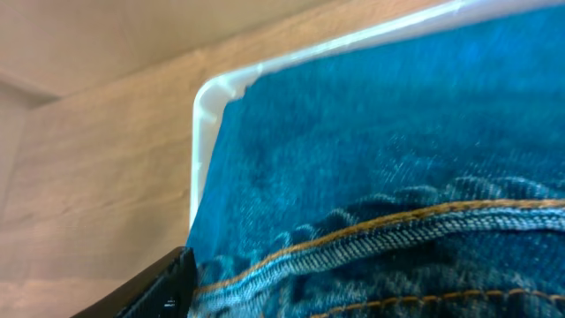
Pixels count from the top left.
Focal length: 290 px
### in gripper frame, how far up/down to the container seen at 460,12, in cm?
8.2 cm up

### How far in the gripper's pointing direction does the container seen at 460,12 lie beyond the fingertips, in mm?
167 mm

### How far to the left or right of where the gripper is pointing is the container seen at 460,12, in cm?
13.4 cm right

